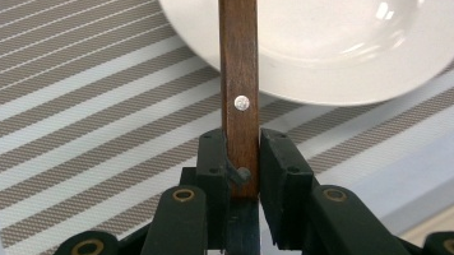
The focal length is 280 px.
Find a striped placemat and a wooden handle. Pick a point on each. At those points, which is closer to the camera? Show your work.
Striped placemat: pixel (87, 88), depth ≈ 18.9 cm
Wooden handle: pixel (234, 64), depth ≈ 9.6 cm
Depths: 9.6 < 18.9
Closer to the camera: wooden handle
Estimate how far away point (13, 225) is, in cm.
16.1
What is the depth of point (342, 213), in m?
0.065
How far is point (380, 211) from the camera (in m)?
0.171
